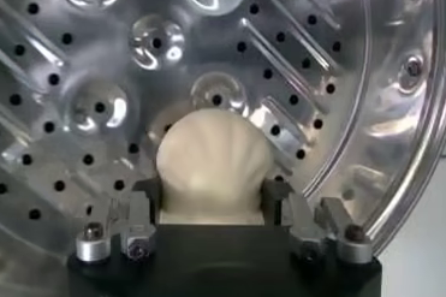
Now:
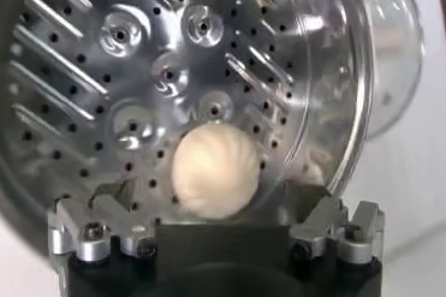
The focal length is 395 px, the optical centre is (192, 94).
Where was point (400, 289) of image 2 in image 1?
out of view
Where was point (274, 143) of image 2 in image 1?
[301, 153]
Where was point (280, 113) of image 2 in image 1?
[315, 113]
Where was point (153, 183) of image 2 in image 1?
[120, 185]
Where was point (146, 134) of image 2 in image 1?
[115, 118]
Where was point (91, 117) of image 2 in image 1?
[42, 88]
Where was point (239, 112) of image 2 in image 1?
[254, 104]
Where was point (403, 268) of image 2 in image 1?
out of view
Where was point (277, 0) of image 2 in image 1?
out of view
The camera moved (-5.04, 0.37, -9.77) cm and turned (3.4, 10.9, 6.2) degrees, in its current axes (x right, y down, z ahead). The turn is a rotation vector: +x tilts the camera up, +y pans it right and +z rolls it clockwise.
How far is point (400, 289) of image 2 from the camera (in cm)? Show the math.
Match in image 1: out of view, so can't triangulate
Depth by eye ≈ 51.6 cm
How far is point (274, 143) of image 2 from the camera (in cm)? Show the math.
Match in image 1: (301, 153)
Lens distortion: small
With the camera's turn undone = (301, 153) rotated by (-3.4, -10.9, -6.2) degrees = (231, 167)
Shift in x = 231 - 274 = -43 px
Pixels from centre = 231 - 192 = 39 px
Depth = (focal length * move right - pixels from centre * move ahead) / shift = (395 * (-5.04) - 39 * (-9.77)) / (-43) = (-1990.8 - (-381.03)) / (-43) = -1609.77 / (-43) = 37.4 cm
